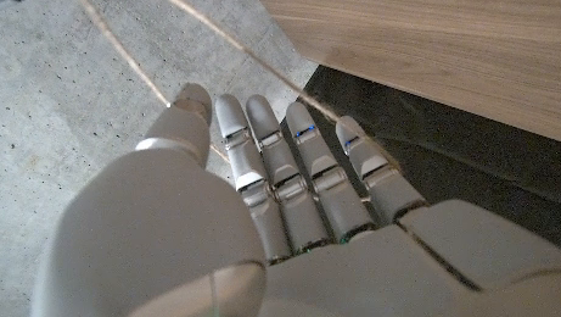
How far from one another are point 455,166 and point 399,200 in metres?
0.43

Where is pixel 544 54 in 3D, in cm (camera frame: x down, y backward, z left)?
(-10.0, -29.7, -28.1)

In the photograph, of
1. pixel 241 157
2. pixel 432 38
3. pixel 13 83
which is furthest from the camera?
pixel 13 83

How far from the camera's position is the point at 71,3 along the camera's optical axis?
2.228 ft

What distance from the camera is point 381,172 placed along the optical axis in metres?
0.11

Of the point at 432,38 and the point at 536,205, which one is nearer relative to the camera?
the point at 536,205

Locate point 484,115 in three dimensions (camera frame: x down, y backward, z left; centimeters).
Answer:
(-6.4, -45.1, -33.6)

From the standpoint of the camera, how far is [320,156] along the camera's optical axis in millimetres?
121

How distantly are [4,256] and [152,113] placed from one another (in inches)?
23.83

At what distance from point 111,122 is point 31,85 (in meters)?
0.18

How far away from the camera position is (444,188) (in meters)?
0.44

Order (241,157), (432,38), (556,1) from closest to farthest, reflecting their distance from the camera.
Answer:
(241,157) → (556,1) → (432,38)

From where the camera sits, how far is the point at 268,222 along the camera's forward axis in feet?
0.34

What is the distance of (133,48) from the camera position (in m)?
0.76

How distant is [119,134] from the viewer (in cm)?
82.4

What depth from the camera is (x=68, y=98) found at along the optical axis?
2.429ft

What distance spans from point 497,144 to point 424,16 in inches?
8.25

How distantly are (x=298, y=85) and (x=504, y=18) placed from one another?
28.86 inches

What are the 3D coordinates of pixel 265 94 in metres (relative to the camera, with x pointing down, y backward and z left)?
(-0.202, -0.968, 0.051)

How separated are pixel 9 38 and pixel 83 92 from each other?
16.4cm

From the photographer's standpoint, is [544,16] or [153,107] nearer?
[544,16]

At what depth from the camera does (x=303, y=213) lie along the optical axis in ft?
0.34

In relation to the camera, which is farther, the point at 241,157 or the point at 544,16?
the point at 544,16
